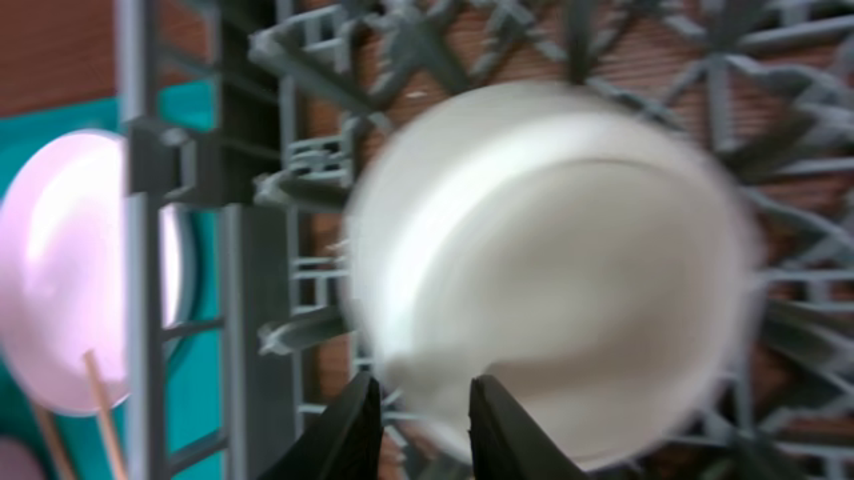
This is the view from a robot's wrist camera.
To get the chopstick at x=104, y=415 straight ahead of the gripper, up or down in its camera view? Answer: down
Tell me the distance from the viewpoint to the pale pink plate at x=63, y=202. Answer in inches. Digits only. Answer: 12
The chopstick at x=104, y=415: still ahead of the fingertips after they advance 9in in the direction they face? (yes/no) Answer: No
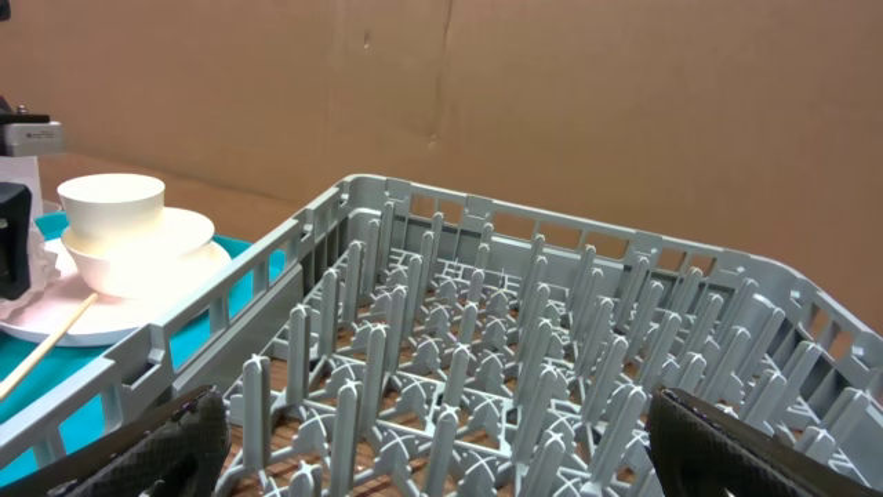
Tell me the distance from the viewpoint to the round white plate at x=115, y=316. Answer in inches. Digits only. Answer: 13
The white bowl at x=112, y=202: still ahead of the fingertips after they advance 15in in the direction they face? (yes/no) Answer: No
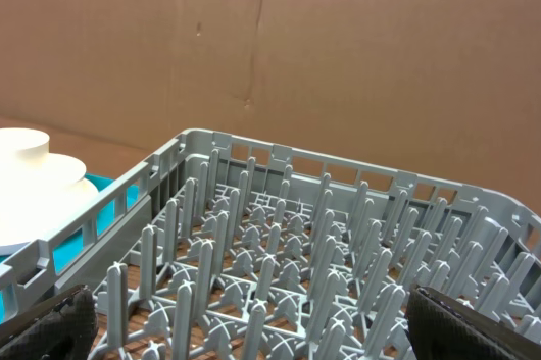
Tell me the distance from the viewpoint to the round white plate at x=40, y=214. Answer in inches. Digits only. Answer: 15
